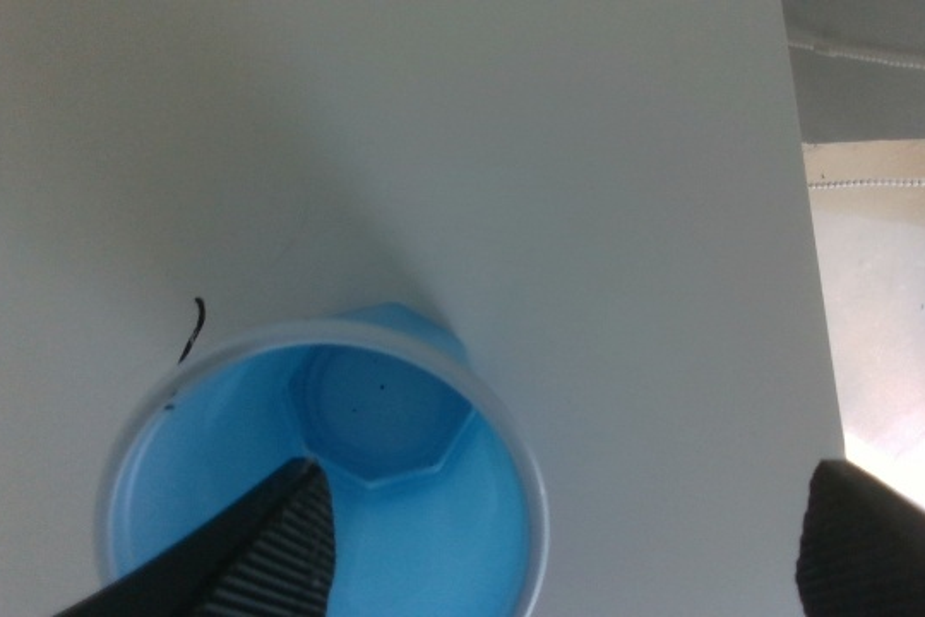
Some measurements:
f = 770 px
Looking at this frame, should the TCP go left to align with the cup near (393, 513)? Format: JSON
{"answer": true}
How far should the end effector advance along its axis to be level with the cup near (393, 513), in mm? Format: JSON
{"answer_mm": 61}
